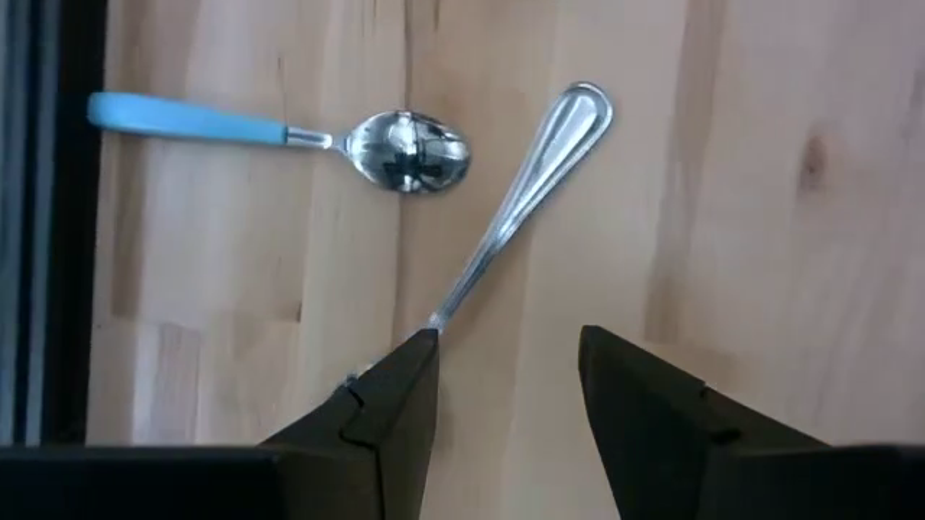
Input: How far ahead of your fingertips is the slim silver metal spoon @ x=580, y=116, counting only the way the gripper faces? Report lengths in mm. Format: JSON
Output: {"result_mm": 81}
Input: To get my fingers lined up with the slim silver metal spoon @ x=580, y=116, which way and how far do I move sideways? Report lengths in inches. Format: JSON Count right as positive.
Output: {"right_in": 1.2}
